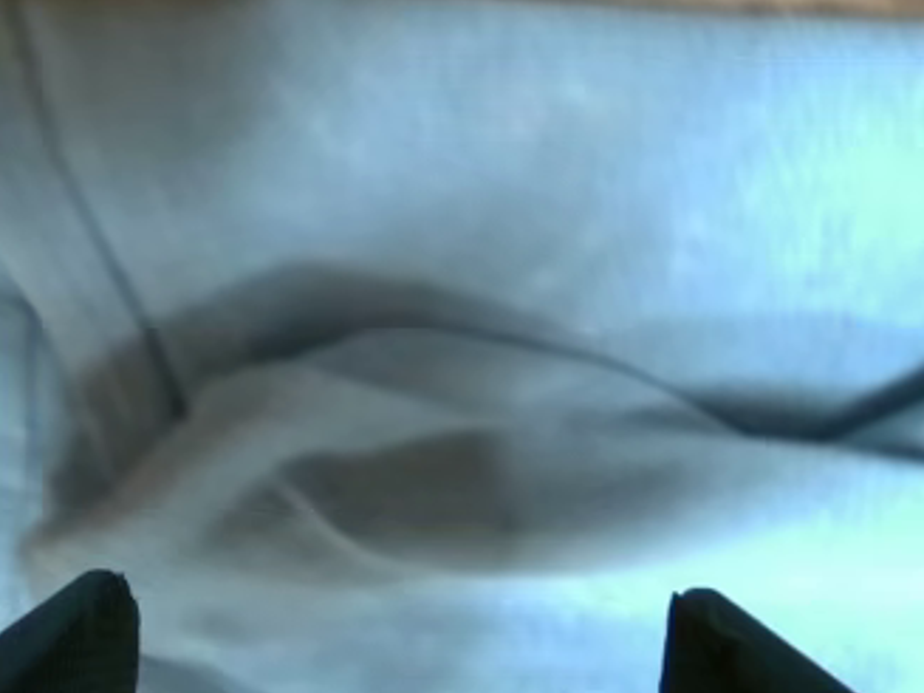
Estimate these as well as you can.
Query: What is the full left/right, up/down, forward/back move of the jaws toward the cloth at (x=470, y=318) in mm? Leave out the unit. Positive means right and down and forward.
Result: +11, -2, +64
